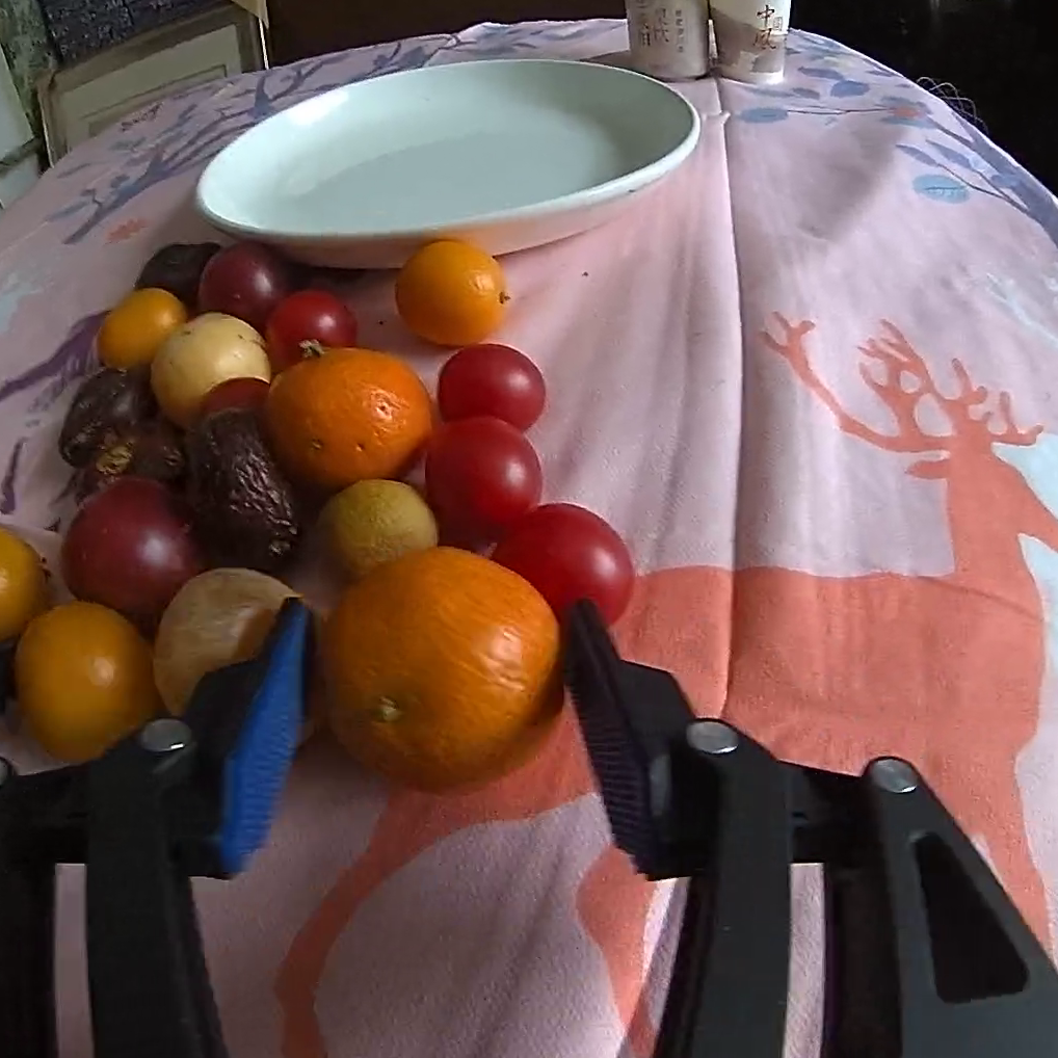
At a constant speed, which of the big mandarin located at (x=440, y=646) or the paper cup would the camera reach later if heading straight for it?
(a) the paper cup
(b) the big mandarin
Answer: (a)
From the camera's view, can you rule out the big mandarin located at (x=440, y=646) being to the right of the paper cup?
(a) no
(b) yes
Answer: (b)
If the gripper were lined up over the paper cup but meant to reach the big mandarin located at (x=440, y=646), which way should it shift in the image, left or right?
(a) right
(b) left
Answer: (b)
